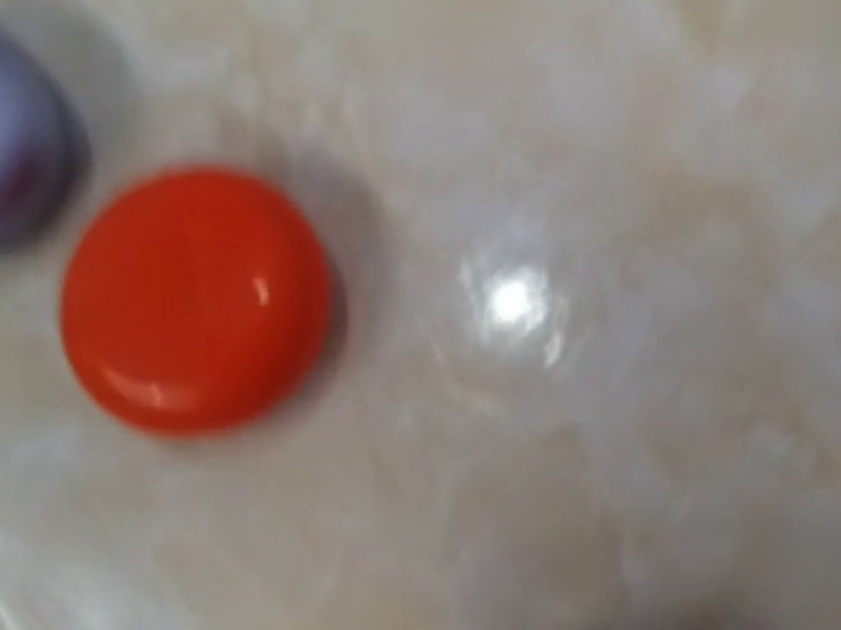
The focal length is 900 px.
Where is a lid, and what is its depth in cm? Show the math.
Position in the image: (197, 289)
Edges: (79, 379), (309, 226)
Apparent size = √((309 - 79)² + (379 - 226)²) = 276 px
True size ≈ 4.8 cm
Distance = focal length · true size / apparent size = 900 · 4.8 / 276 = 15.7 cm
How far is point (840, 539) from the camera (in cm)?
14.9
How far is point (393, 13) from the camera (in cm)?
17.5
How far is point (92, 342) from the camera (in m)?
0.143
